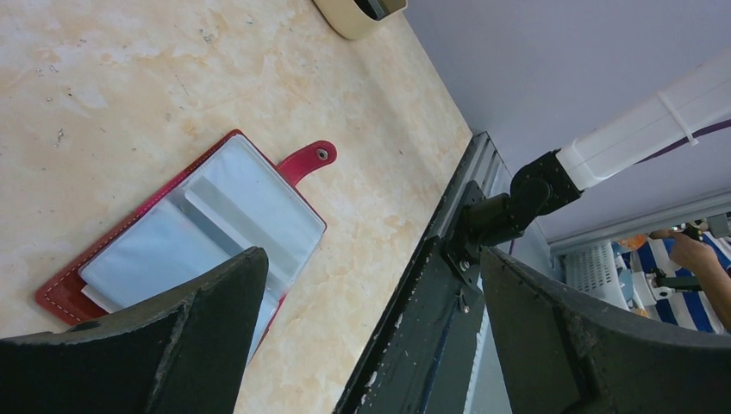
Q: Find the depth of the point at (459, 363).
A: about 15.1in
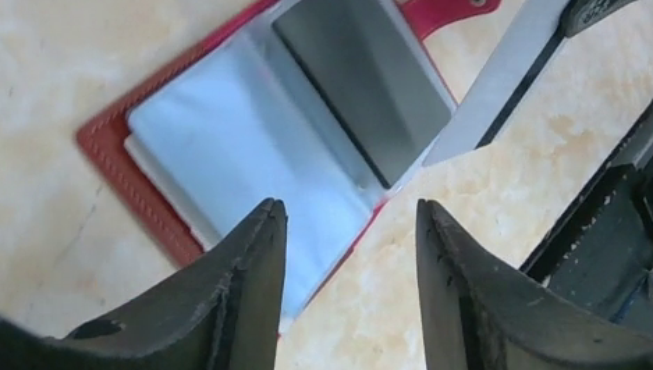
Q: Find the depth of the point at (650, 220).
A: about 16.1in
